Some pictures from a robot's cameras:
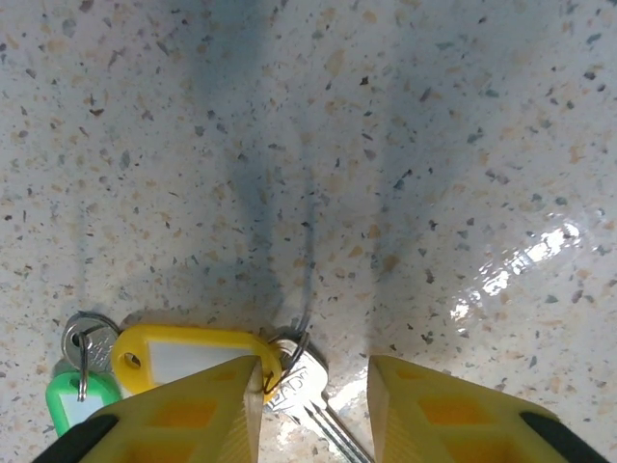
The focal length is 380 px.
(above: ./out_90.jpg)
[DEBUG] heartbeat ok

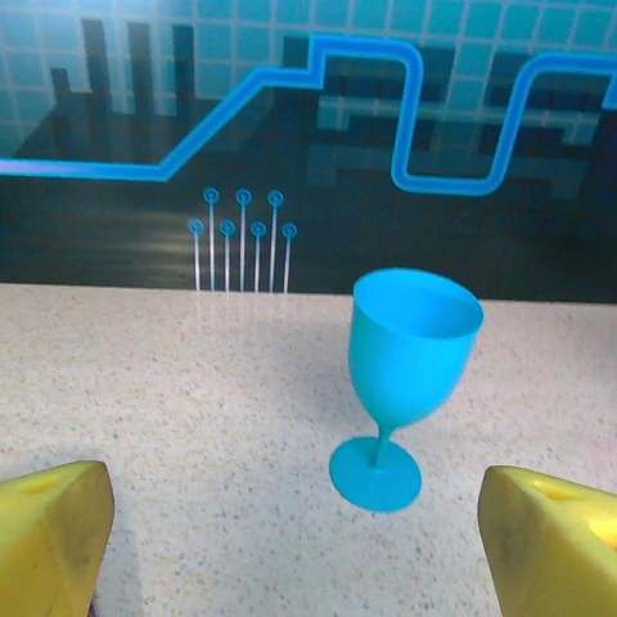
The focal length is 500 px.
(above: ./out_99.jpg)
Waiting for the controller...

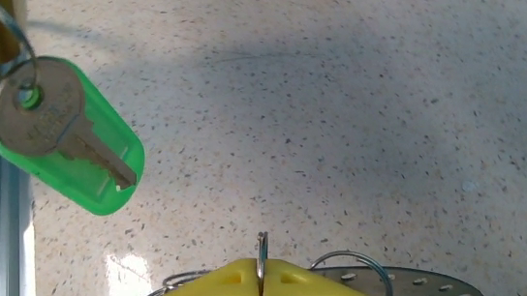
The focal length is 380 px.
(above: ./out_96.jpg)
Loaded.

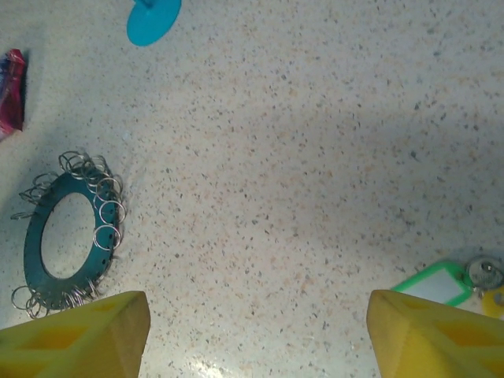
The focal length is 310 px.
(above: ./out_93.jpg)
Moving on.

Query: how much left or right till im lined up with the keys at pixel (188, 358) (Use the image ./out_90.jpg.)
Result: 1.4 inches to the left
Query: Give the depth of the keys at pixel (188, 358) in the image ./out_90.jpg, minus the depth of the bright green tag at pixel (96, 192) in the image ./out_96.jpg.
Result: 1.0 inches
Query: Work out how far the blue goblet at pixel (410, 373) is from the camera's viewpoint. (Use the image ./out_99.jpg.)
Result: 11.9 inches
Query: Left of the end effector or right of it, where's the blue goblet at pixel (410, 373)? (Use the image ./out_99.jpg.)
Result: right
